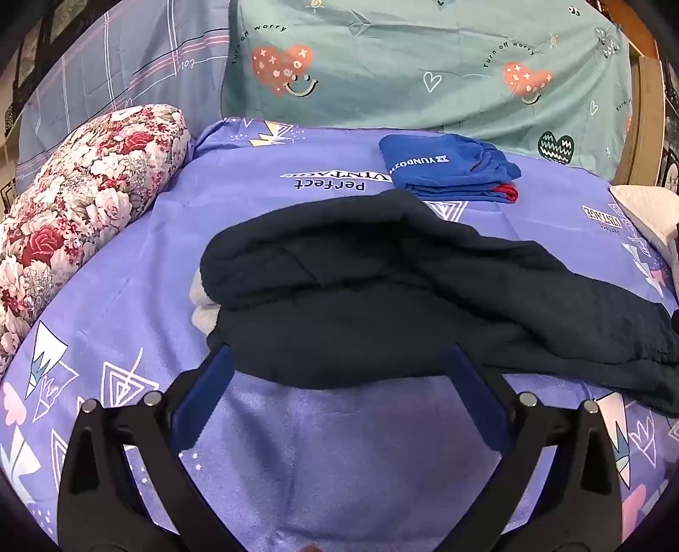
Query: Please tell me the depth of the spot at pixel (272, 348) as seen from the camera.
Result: The spot at pixel (272, 348) sits about 16.7 cm away.
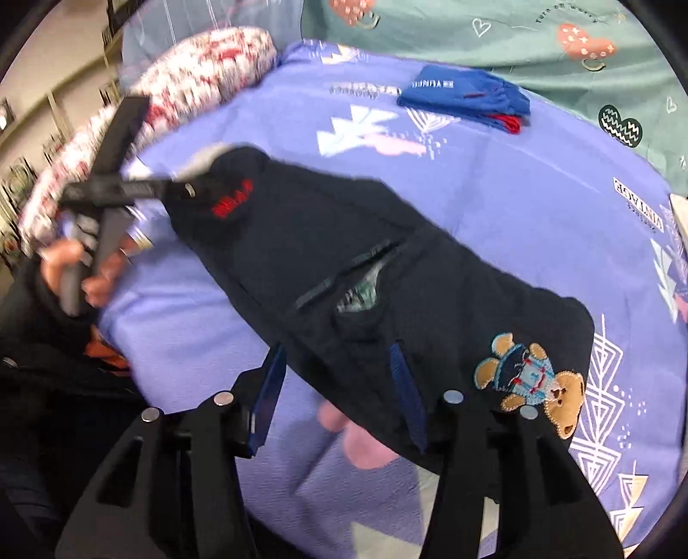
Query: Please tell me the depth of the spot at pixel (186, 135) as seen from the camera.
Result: The spot at pixel (186, 135) sits about 44.1 cm away.
